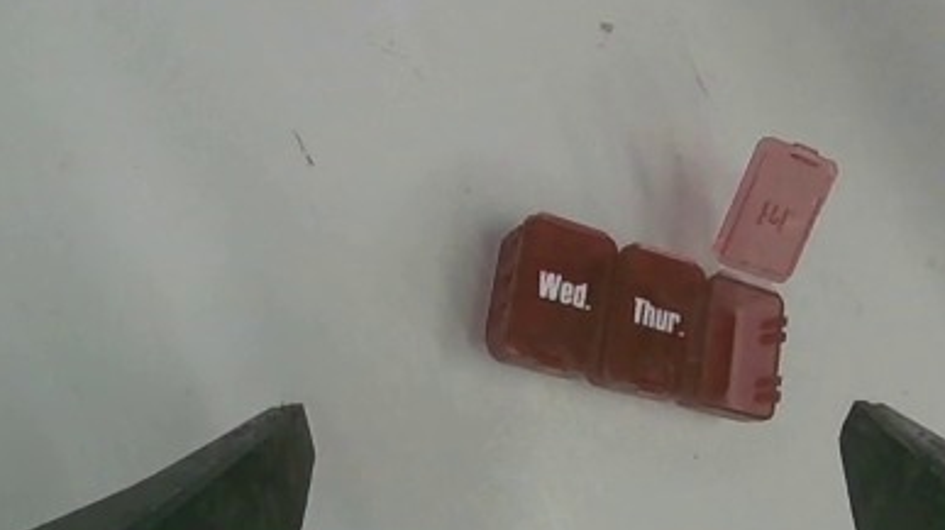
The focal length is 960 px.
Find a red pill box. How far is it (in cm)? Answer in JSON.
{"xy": [785, 186], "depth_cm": 27.2}
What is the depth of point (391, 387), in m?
0.25
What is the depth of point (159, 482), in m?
0.12
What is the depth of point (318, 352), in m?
0.24
